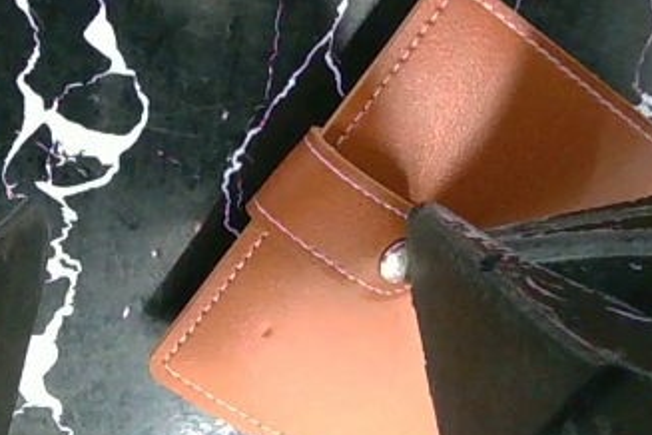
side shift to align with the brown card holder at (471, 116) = Right 1.9 inches.
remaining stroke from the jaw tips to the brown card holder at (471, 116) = 0.7 inches.
